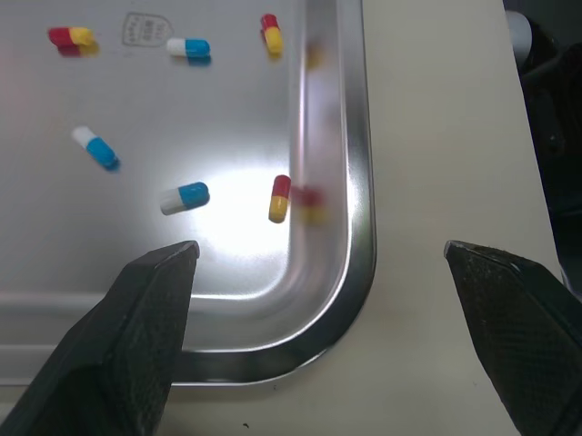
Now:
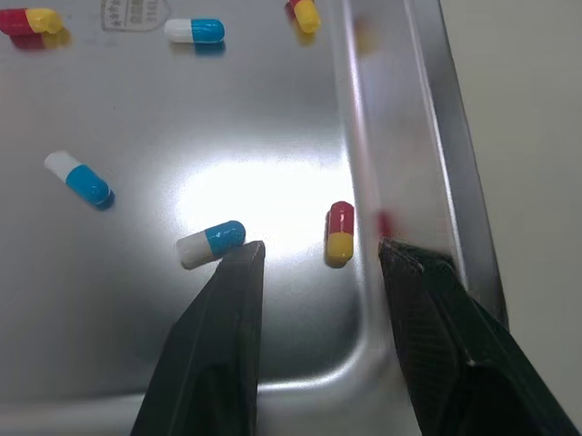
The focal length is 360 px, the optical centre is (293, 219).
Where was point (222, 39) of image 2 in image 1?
[208, 55]
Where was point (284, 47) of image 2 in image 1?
[255, 63]
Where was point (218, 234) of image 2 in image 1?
[188, 191]
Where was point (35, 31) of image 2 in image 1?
[74, 43]
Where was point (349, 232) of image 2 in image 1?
[286, 197]
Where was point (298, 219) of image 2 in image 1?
[250, 186]
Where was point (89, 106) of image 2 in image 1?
[107, 98]
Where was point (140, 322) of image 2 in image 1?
[128, 247]
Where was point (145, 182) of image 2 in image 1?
[142, 152]
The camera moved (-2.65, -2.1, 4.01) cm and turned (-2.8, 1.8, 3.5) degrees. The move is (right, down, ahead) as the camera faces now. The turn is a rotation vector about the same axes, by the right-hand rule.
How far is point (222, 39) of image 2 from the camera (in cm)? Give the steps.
Same point in image 1: (208, 55)
Lens distortion: small
Corrected for the turn = (208, 55) rotated by (2.8, -1.8, -3.5) degrees = (183, 38)
Disparity in x = 183 - 222 = -39 px
Pixels from centre = 183 - 293 = -110 px
Depth = (focal length · move right - pixels from centre · move ahead) / disparity = (360 · (-2.65) - (-110) · 4.01) / (-39) = (-954 - (-441.1)) / (-39) = -512.9 / (-39) = 13.2 cm
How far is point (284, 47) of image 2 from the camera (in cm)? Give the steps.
Same point in image 1: (255, 63)
Lens distortion: small
Corrected for the turn = (255, 63) rotated by (2.8, -1.8, -3.5) degrees = (232, 44)
Disparity in x = 232 - 284 = -52 px
Pixels from centre = 232 - 293 = -61 px
Depth = (focal length · move right - pixels from centre · move ahead) / disparity = (360 · (-2.65) - (-61) · 4.01) / (-52) = (-954 - (-244.61)) / (-52) = -709.39 / (-52) = 13.6 cm
